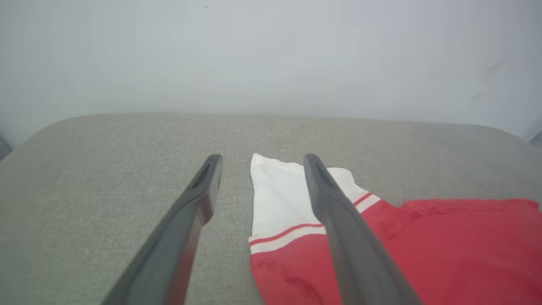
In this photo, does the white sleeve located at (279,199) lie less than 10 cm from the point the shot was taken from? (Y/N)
N
